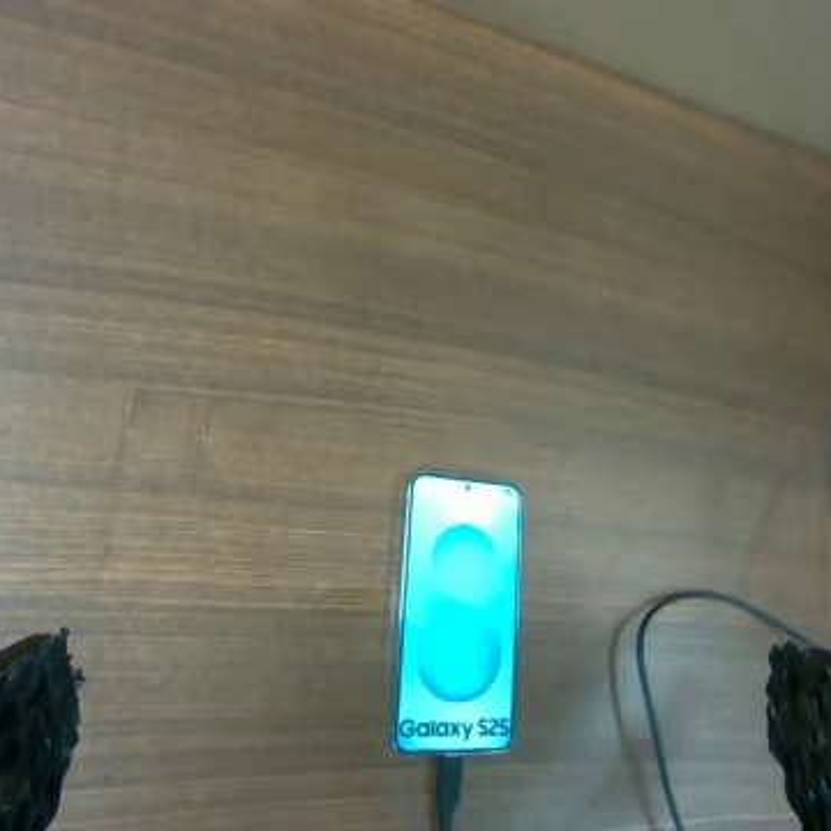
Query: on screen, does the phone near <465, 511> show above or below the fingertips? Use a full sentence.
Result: In the shot, the phone near <465, 511> is above the fingertips.
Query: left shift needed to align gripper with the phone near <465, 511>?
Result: nope
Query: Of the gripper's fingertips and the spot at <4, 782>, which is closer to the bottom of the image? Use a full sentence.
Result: The spot at <4, 782> is closer to the bottom edge than the gripper's fingertips.
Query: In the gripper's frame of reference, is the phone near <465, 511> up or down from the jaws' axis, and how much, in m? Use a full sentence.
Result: The TCP, moving up or down in the gripper's own frame to center on the phone near <465, 511>, needs to go 0.160 m down.
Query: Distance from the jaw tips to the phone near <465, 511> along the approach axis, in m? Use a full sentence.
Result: The forward distance from the fingertips along the gripper's pointing direction to the phone near <465, 511> is 0.284 m.
